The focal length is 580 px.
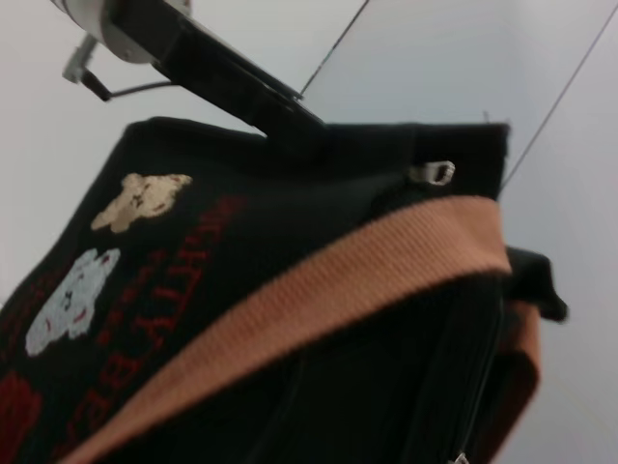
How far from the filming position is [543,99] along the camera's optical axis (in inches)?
28.01

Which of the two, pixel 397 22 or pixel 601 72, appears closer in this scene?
pixel 601 72

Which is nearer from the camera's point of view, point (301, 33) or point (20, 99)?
point (20, 99)

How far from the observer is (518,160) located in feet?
2.254

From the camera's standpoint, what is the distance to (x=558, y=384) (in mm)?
556

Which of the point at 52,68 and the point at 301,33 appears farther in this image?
the point at 301,33

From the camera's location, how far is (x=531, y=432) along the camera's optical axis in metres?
0.548

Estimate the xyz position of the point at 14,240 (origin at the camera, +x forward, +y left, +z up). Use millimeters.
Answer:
(734, 375, -9)

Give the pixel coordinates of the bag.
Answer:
[289,233]

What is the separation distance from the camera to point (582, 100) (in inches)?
27.07

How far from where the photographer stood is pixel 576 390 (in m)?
0.547

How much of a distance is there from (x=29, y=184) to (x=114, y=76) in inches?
6.60

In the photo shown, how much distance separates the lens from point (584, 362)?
21.83 inches

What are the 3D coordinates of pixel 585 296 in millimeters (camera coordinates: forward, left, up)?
(582, -266, -62)

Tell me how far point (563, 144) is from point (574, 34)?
16.6 centimetres

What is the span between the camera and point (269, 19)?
2.743 ft

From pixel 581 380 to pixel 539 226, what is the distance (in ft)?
0.551
